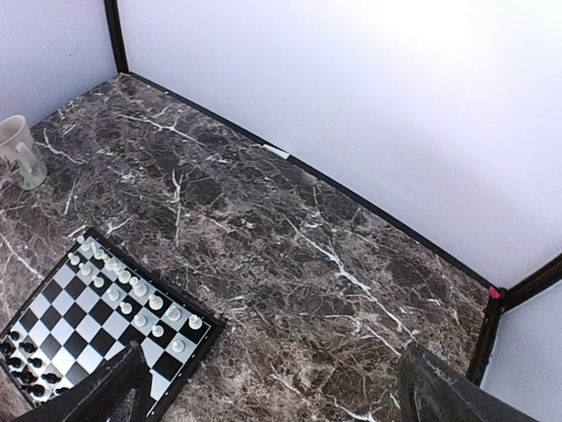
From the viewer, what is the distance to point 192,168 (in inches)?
22.35

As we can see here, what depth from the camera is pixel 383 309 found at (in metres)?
0.436

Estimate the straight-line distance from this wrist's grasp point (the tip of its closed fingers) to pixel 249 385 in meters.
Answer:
0.318

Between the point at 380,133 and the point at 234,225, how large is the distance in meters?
0.293

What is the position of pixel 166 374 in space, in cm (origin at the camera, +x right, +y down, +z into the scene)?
(-13.8, 21.1, 33.5)

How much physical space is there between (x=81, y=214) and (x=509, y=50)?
724 mm

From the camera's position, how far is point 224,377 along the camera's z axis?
0.357 m

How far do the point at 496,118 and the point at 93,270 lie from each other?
64.1 centimetres

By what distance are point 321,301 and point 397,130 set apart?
11.77 inches

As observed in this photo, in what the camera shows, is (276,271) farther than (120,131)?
No

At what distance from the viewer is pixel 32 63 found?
55.4 centimetres

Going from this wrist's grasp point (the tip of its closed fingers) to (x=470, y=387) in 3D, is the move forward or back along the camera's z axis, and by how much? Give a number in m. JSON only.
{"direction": "back", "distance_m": 0.033}

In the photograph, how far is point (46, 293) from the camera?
1.207ft

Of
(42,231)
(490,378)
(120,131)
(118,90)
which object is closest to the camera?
(490,378)

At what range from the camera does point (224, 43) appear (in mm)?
549

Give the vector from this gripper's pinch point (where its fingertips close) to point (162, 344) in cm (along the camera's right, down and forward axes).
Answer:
(-14.9, 12.5, 26.4)

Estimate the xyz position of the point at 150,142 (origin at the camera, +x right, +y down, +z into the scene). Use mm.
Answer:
(-263, -147, 601)

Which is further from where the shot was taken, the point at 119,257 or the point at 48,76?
the point at 48,76

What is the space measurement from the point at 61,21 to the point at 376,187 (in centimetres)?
89.3

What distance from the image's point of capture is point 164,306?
1.277 feet

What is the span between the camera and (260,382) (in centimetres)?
35.8

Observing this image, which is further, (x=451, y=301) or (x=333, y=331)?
(x=451, y=301)

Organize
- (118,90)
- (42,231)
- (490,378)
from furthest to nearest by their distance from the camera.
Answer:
(118,90) > (42,231) > (490,378)

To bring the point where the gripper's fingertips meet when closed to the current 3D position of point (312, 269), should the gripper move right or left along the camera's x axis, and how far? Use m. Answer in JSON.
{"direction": "right", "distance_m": 0.062}

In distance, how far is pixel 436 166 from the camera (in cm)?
44.6

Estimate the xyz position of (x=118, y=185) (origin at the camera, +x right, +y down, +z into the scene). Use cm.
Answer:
(-29.6, -5.1, 52.6)

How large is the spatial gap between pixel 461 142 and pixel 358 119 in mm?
179
